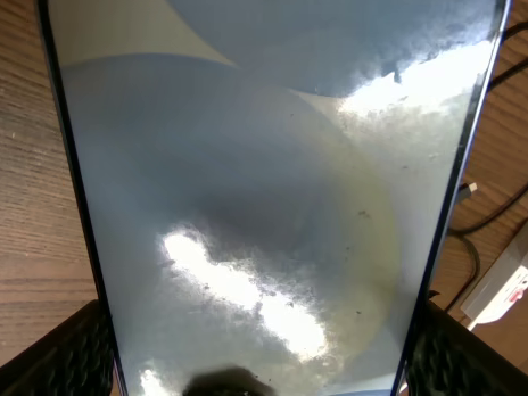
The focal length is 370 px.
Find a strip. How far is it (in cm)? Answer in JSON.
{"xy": [502, 285], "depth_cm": 43.0}
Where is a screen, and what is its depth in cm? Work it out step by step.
Location: (267, 191)
Edges: (76, 191), (456, 191)
Apparent size = 456 − 76 = 380 px
Real size ≈ 7.6 cm
Depth = focal length × real size / apparent size = 370 × 7.6 / 380 = 7.4 cm
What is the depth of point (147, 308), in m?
0.085
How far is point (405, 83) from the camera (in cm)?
6.4
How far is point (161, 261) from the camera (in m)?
0.080
